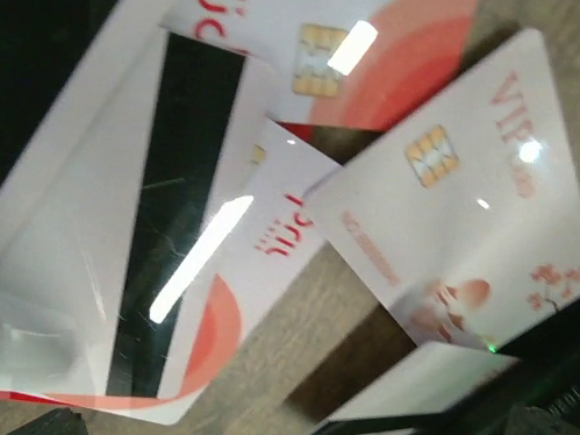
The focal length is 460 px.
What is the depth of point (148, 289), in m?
0.098
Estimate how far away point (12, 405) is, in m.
0.113
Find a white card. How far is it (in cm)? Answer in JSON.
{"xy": [458, 218], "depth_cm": 10.6}
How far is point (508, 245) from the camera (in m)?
0.115
